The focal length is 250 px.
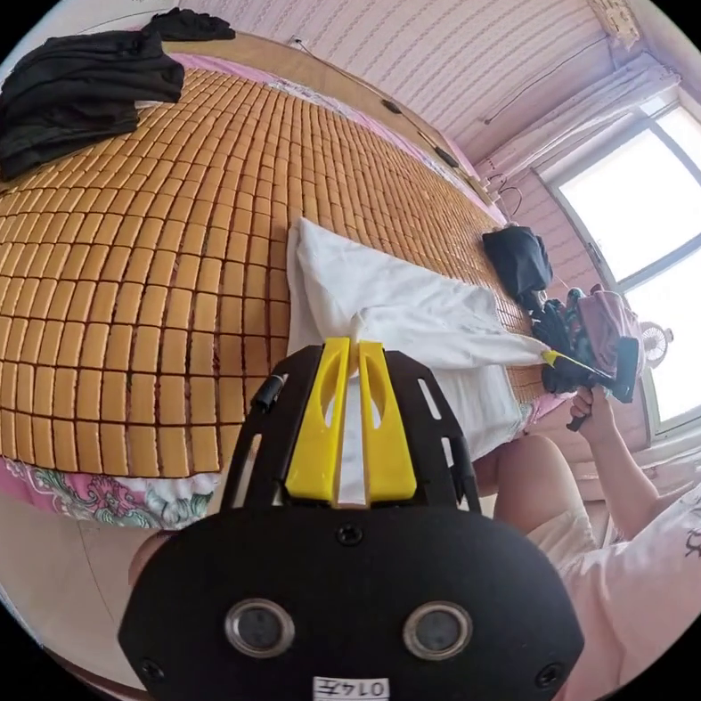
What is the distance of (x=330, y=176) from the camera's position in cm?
41.9

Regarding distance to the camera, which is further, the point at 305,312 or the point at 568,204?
the point at 568,204

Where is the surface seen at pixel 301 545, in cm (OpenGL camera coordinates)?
(-1.1, -4.3, -4.5)

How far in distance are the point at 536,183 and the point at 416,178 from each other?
1.846m

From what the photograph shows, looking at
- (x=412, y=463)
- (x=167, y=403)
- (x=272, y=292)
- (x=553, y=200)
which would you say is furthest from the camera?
(x=553, y=200)

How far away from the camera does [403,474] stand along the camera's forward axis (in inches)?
2.55

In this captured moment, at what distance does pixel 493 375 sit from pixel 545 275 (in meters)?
0.598

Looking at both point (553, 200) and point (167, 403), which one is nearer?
point (167, 403)

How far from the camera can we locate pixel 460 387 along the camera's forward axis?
0.400 metres

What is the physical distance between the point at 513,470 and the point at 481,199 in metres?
1.353

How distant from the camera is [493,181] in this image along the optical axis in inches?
65.69

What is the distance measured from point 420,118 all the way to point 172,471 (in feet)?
7.304

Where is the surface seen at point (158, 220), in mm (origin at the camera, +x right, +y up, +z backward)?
(-219, 142, -210)

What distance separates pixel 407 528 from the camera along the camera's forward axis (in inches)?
1.89

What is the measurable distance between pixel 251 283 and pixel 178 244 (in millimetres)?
96

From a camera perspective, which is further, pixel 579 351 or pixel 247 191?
pixel 579 351

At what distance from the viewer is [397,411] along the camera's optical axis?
8.4cm

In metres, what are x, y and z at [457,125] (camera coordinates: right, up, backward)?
(0.883, 1.874, -1.447)

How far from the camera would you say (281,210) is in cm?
31.7

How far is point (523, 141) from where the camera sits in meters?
1.346

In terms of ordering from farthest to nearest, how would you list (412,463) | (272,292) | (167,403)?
(272,292), (167,403), (412,463)

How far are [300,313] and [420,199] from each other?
0.561 m

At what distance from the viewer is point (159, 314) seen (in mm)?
194
